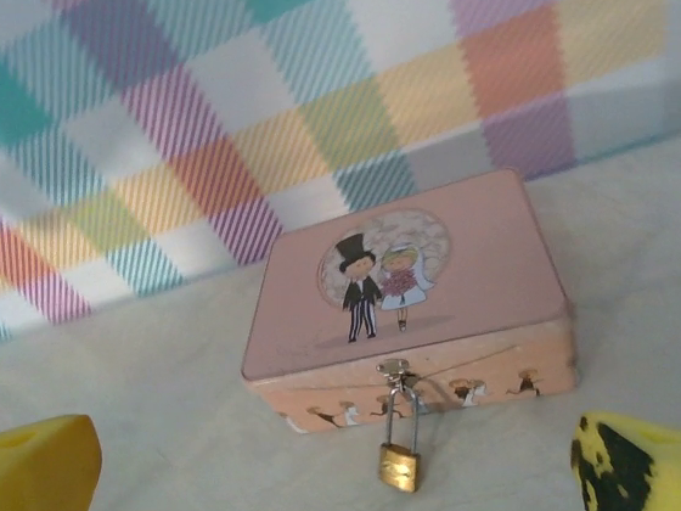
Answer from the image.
Operator: Of the spot at (69, 499) and the padlock seen at (401, 466), which has the smaller depth?
Robot: I'd say the spot at (69, 499).
Operator: Out of the tin seen at (429, 295) and the spot at (499, 127), which is closer in?
Robot: the tin seen at (429, 295)
Operator: Tell me: the spot at (679, 314) or the spot at (11, 223), which is nearer the camera?
Robot: The spot at (679, 314) is nearer the lens.
Operator: Depth reading at the spot at (620, 476)?
Robot: It's about 8.0 cm away.
Operator: How far into the scene is the spot at (530, 302), counting from the camera?
Robot: 31.0 cm, roughly.
